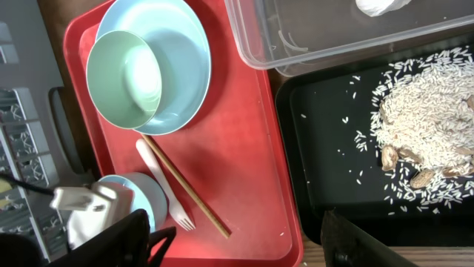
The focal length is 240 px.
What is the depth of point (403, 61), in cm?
23.4
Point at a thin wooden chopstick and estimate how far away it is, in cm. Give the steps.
Position in the image: (161, 156)
Edge pixels: (144, 135), (228, 237)
Size in pixels = √((228 - 144)² + (237 - 135)²) = 132 px
Physical size ≈ 19.1 cm
Distance from the camera = focal length · physical size / size in pixels = 240 · 19.1 / 132 = 34.7 cm
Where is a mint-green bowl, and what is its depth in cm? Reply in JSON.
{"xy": [122, 73], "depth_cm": 34.2}
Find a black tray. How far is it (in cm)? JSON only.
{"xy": [313, 96], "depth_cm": 26.9}
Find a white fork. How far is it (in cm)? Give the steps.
Position in the image: (178, 214)
Edge pixels: (137, 140), (188, 230)
Size in pixels = √((188 - 137)² + (230 - 140)²) = 103 px
Physical size ≈ 15.5 cm
Distance from the camera = focal length · physical size / size in pixels = 240 · 15.5 / 103 = 36.1 cm
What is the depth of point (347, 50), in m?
0.164
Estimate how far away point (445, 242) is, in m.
0.229
